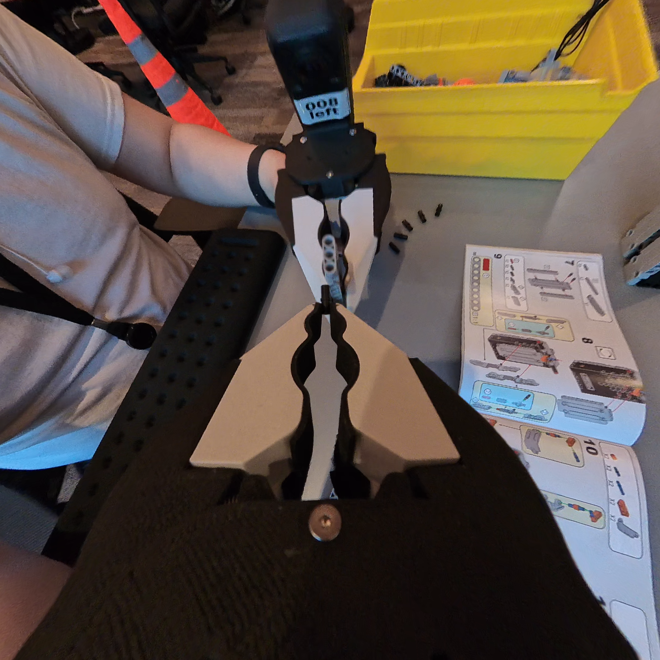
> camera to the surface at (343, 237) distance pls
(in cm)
Roughly 25.6 centimetres from the viewpoint.
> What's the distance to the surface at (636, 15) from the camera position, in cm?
Somewhere near 26.4 centimetres.
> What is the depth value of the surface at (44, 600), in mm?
About 187 millimetres.
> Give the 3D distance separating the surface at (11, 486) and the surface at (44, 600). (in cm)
Roughly 31.5 centimetres.
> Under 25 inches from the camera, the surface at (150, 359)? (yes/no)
yes
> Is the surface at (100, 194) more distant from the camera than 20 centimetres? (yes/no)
yes
